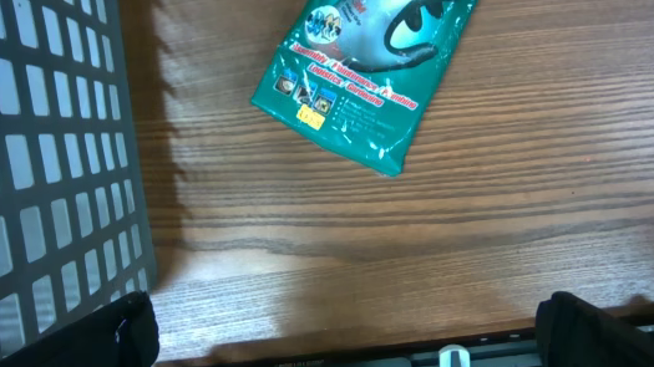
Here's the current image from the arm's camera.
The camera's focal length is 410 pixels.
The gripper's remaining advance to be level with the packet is 26.6 centimetres.
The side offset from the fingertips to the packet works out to 0.3 centimetres right.
